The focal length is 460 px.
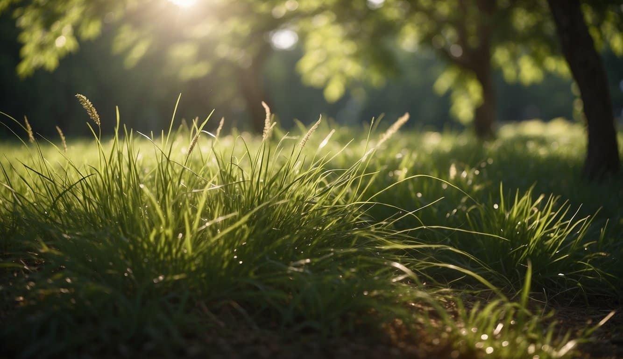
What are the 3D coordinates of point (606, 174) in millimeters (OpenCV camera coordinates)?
(3279, -55, 5090)

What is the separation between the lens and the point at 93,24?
7031 mm

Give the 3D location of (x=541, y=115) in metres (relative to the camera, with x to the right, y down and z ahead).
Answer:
(22.28, -6.16, 44.25)

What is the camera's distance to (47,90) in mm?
25844

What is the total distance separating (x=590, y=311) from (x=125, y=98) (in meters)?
31.7

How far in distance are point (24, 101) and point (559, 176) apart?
28.3 metres

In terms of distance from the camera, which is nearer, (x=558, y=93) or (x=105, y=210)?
(x=105, y=210)

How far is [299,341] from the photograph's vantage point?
182 centimetres

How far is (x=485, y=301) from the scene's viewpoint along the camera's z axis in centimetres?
250

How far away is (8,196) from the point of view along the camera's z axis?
3.32 meters

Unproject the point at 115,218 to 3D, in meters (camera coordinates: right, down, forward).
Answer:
(-0.98, 0.19, 2.29)

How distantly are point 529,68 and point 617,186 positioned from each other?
864cm

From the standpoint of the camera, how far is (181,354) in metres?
1.65

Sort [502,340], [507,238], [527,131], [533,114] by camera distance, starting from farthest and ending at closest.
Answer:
1. [533,114]
2. [527,131]
3. [507,238]
4. [502,340]

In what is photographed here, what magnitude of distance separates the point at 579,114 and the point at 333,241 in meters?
11.8

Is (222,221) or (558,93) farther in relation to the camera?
(558,93)

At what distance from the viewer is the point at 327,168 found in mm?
4414

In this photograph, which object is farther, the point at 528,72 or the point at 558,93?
the point at 558,93

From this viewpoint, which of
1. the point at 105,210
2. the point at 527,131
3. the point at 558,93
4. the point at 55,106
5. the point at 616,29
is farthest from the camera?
the point at 558,93

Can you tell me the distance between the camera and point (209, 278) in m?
1.98

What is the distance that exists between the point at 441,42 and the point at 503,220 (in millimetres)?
8656

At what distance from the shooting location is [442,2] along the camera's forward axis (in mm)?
9992

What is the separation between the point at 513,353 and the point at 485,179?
274 centimetres
